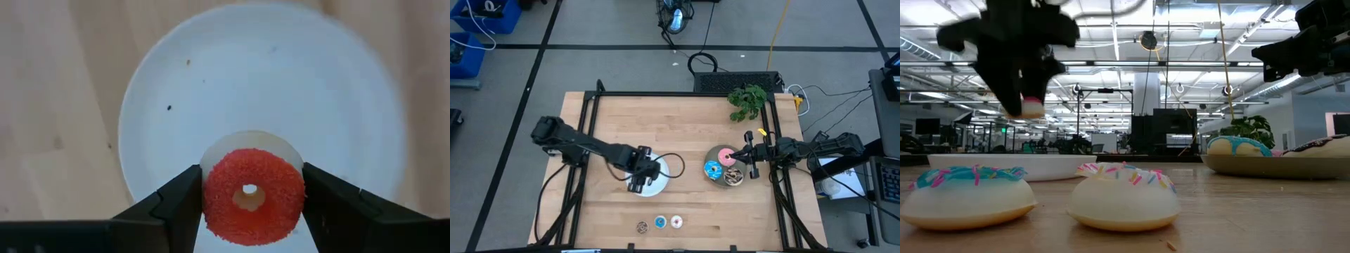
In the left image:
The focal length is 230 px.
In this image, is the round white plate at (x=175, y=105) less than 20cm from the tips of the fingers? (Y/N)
Y

